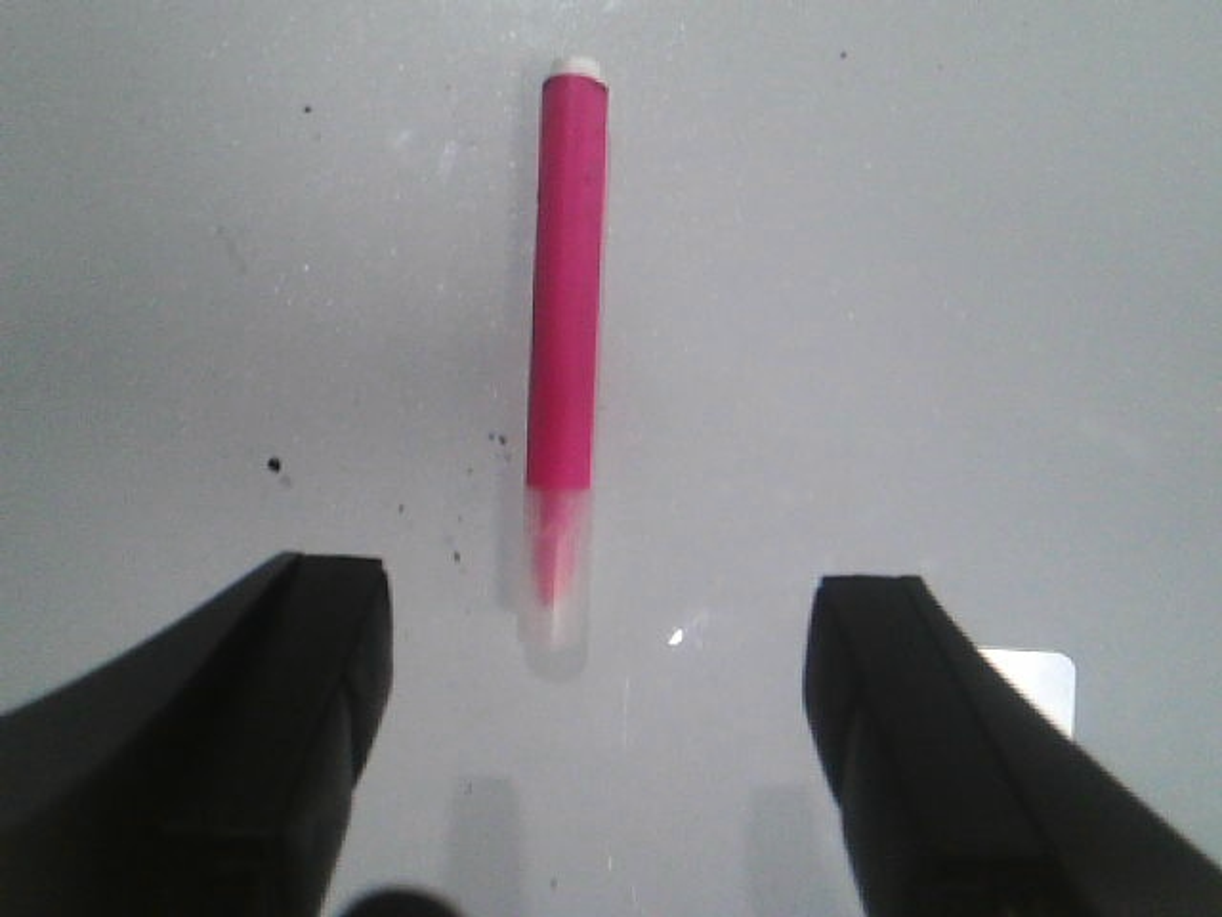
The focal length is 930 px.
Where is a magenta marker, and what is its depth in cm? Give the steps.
Position in the image: (566, 237)
Opposite edges: (552, 644), (577, 60)
Span in the image = sqrt((577 - 552)^2 + (644 - 60)^2) = 585 px
Actual span: about 14.2 cm
Depth = focal length * actual span / span in the image = 930 * 14.2 / 585 = 22.6 cm
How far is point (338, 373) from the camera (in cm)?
23.3
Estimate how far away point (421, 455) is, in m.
0.233
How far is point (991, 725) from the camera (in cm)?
8.5
